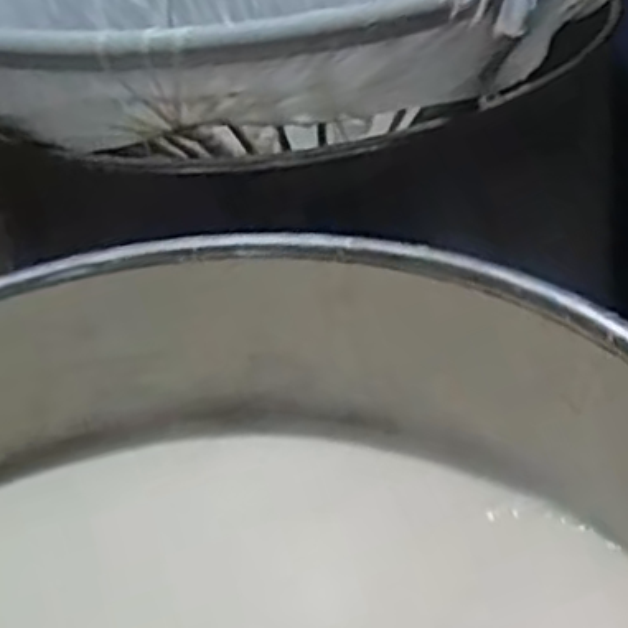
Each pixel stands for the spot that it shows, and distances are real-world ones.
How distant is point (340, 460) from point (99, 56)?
380 millimetres

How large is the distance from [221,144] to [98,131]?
12.7 centimetres

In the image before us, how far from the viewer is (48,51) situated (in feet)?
2.586

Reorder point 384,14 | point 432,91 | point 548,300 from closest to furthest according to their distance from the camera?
point 548,300
point 384,14
point 432,91

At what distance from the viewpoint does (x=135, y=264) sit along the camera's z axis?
2.660ft

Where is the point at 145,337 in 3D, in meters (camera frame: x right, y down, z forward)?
(-0.135, 0.016, 0.854)

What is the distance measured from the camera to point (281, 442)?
2.881 ft

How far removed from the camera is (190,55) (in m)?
0.765

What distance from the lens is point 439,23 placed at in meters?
0.770

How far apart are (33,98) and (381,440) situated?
1.347 ft

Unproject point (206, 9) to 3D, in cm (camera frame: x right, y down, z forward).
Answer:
(-15.5, -43.7, 142.2)

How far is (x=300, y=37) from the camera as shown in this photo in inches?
29.67

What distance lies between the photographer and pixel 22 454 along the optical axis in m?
0.890

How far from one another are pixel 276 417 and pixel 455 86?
0.320 metres

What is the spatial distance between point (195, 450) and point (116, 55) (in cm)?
33.8

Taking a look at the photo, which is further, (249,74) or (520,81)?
(520,81)

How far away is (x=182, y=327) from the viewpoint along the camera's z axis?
84.4cm

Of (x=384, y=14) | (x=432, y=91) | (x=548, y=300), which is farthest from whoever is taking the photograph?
(x=432, y=91)

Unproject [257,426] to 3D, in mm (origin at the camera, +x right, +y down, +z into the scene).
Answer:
(-45, 92, 882)

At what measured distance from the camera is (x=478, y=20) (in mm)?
766

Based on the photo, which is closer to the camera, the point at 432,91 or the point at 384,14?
the point at 384,14

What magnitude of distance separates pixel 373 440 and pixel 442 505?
7.7 cm
